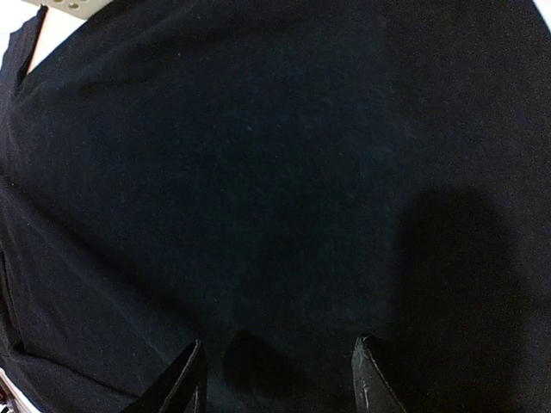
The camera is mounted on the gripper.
How far away does pixel (128, 204) sit from the point where this was shot? A rough figure will do. The camera is 14cm from pixel (128, 204).
Less than 4.9cm between the lens and pixel (399, 243)? nope
Give me the depth of pixel (337, 352). A rough figure will do. About 10cm.
